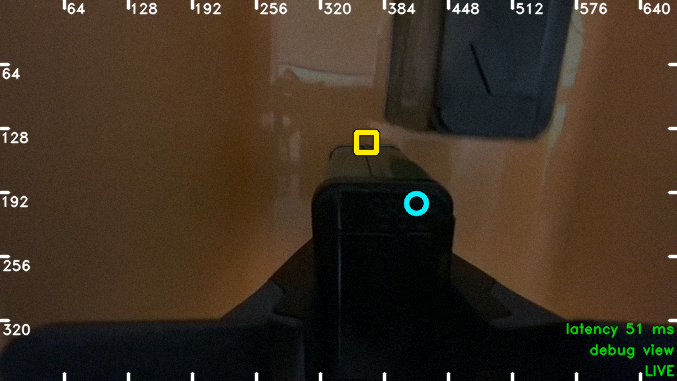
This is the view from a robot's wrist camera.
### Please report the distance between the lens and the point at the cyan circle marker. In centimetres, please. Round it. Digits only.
7

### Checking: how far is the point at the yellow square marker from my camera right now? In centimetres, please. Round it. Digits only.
16

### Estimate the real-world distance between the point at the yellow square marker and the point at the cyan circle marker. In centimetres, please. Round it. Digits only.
9

